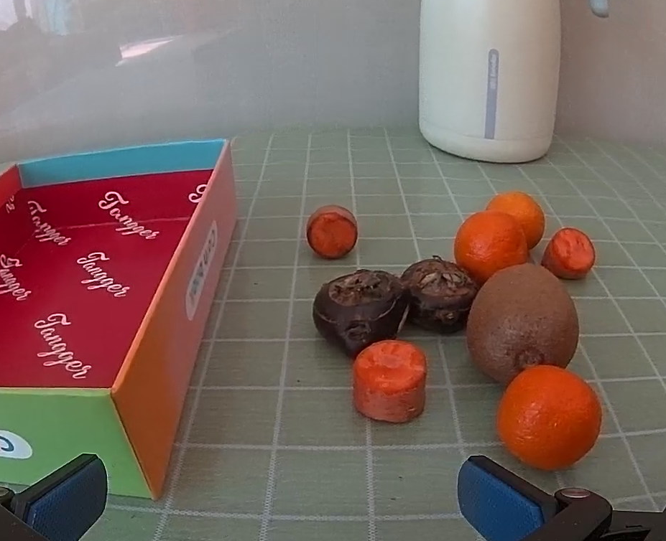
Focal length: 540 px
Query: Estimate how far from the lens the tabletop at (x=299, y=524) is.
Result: Around 17.0 cm.
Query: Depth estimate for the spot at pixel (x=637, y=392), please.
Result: The depth is 22.0 cm.
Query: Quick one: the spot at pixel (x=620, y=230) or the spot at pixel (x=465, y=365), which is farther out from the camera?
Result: That would be the spot at pixel (x=620, y=230).
